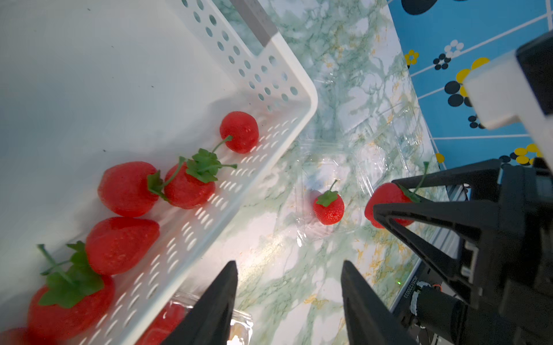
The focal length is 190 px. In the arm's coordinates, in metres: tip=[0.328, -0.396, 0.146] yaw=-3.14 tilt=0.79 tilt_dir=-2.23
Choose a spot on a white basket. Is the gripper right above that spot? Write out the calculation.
White basket: pixel (119, 78)
Spot straight below the gripper: (220, 228)
Gap right in the image ≈ -0.092 m
Gap up in the image ≈ 0.129 m
Image right, in the arm's axes = (cos(yaw), sin(yaw)) = (cos(-3.14), sin(-3.14)) = (-1.000, -0.002)
Image up, in the arm's axes = (-sin(yaw), cos(yaw)) = (0.002, -1.000)
Move = gap right × image right + gap up × image up = -0.092 × (-1.000, -0.002) + 0.129 × (0.002, -1.000) = (0.092, -0.129) m
Goal = tip + move = (0.328, -0.396) + (0.092, -0.129) = (0.420, -0.525) m
Length of the move = √(0.092² + (-0.129)²) = 0.158 m
Lined up (within 0.02 m)? 0.158 ≥ 0.02, so no
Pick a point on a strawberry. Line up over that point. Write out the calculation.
Strawberry: pixel (121, 237)
Spot straight below the gripper: (220, 228)
Gap right in the image ≈ -0.076 m
Gap up in the image ≈ 0.006 m, after correcting for the viewing angle (in raw pixels, the point is below the landing spot)
Image right, in the arm's axes = (cos(yaw), sin(yaw)) = (cos(-3.14), sin(-3.14)) = (-1.000, -0.002)
Image up, in the arm's axes = (-sin(yaw), cos(yaw)) = (0.002, -1.000)
Move = gap right × image right + gap up × image up = -0.076 × (-1.000, -0.002) + 0.006 × (0.002, -1.000) = (0.076, -0.006) m
Goal = tip + move = (0.328, -0.396) + (0.076, -0.006) = (0.404, -0.402) m
Length of the move = √(0.076² + (-0.006)²) = 0.076 m
Lined up to begin with (within 0.02 m)? 0.076 ≥ 0.02, so no
